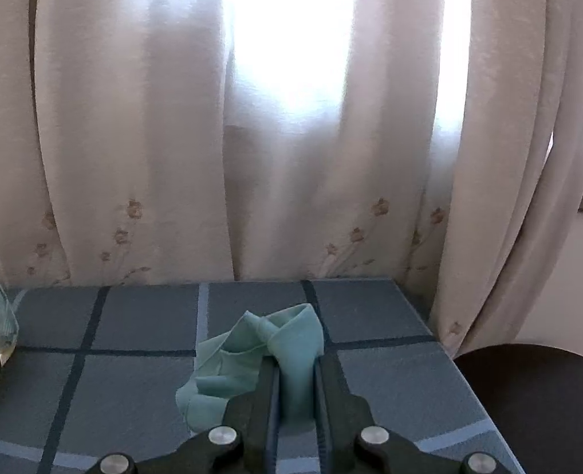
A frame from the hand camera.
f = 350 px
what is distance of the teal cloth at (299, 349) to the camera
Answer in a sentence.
The estimated depth of the teal cloth at (299, 349) from the camera is 4.5 inches.
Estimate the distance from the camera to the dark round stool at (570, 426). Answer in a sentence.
The dark round stool at (570, 426) has a depth from the camera of 12.5 inches.
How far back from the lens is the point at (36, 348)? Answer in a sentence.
From where the picture was taken, the point at (36, 348) is about 9.4 inches away.
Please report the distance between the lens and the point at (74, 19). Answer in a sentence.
In camera coordinates, the point at (74, 19) has a depth of 8.5 inches.
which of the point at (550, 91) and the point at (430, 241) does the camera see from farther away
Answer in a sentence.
Of the point at (550, 91) and the point at (430, 241), the camera is farther from the point at (430, 241).
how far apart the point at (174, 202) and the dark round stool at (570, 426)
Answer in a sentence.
A straight line from the point at (174, 202) to the dark round stool at (570, 426) would be 22.4 inches long.
